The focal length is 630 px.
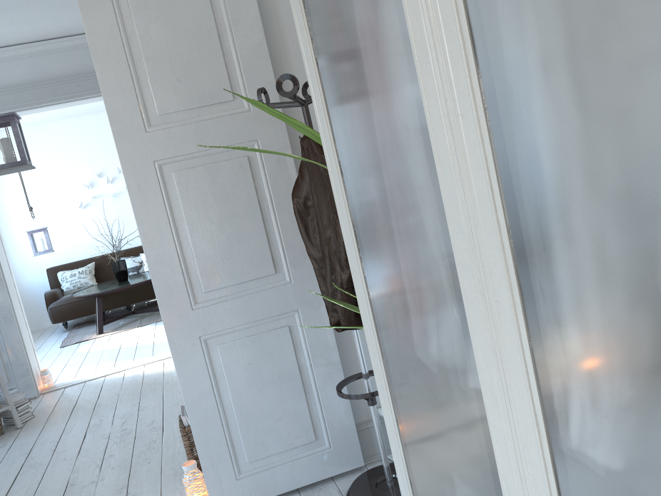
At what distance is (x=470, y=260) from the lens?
2.04 ft

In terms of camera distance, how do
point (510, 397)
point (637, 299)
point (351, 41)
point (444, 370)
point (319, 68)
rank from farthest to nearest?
point (319, 68) → point (351, 41) → point (444, 370) → point (637, 299) → point (510, 397)

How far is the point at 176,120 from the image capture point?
2475 millimetres

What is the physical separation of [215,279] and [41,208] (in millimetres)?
7349

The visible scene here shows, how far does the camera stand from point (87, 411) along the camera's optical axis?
4.56 meters

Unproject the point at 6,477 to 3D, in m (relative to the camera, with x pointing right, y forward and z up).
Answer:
(-1.87, 3.63, -1.32)

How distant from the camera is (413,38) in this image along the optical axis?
2.04 ft

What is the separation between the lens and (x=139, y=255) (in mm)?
8854

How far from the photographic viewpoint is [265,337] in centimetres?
261

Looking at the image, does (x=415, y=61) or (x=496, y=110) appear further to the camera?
(x=496, y=110)

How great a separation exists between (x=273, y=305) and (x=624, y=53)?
5.74ft

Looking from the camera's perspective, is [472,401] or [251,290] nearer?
[251,290]

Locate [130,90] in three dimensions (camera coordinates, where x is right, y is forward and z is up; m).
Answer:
(-0.76, 2.42, 0.60)

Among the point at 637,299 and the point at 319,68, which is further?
the point at 319,68

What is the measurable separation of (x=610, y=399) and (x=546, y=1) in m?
1.66

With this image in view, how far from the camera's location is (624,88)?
2574 mm

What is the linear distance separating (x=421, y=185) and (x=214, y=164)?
3.78ft

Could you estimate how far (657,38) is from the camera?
2483 mm

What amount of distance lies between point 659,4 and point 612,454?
1740 mm

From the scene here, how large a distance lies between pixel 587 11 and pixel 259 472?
2.34 meters

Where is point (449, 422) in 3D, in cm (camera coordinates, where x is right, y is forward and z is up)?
(57, 306, -84)

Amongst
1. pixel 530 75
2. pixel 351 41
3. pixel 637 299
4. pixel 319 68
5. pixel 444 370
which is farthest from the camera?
pixel 319 68

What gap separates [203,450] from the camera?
258 centimetres
